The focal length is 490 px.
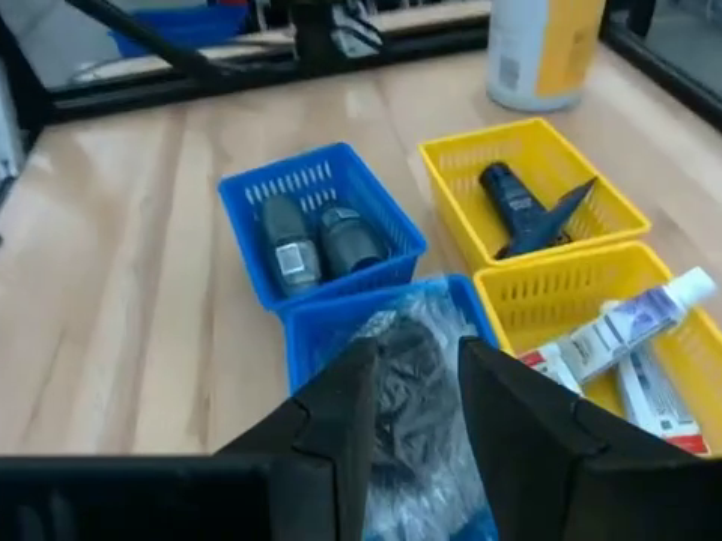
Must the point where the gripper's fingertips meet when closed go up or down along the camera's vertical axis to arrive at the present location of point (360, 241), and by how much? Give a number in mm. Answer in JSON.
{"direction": "up", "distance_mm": 40}

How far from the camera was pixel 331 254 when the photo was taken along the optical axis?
0.354 meters

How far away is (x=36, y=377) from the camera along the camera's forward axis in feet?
1.148

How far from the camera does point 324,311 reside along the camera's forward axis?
29.5 centimetres

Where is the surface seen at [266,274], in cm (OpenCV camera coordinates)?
(-6.8, 0.3, 35.6)

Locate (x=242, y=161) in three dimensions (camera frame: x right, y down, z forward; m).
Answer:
(-0.124, -0.115, 0.514)

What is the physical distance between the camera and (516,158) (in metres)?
0.420

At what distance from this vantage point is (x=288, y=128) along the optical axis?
551 mm

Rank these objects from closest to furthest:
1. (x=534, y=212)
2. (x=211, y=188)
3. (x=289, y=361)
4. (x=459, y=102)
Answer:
1. (x=289, y=361)
2. (x=534, y=212)
3. (x=211, y=188)
4. (x=459, y=102)

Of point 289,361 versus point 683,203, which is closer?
point 289,361

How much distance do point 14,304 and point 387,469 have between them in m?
0.356

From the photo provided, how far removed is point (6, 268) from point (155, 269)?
14.4 centimetres

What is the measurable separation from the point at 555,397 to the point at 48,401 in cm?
36.4

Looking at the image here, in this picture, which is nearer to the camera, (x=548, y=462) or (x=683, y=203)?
(x=548, y=462)

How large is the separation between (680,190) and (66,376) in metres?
0.511

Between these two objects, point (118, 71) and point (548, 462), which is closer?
point (548, 462)

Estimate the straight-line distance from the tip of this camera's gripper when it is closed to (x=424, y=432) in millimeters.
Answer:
131

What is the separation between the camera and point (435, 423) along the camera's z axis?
0.748 ft

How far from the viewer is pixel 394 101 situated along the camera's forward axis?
1.871ft

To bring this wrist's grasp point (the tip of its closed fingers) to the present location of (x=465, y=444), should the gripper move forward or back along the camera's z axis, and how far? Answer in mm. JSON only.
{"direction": "forward", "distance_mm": 113}

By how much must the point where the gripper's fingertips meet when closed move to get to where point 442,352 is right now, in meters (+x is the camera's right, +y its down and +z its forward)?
(0.031, 0.024, 0.149)

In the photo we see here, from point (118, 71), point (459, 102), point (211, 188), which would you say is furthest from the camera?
point (118, 71)

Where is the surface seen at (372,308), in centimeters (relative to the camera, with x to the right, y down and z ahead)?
(0.7, 2.3, 29.8)

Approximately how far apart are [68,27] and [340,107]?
10.140ft

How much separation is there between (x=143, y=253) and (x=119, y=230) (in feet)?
0.156

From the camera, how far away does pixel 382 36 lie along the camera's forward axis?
0.628 m

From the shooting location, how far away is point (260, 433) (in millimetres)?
64
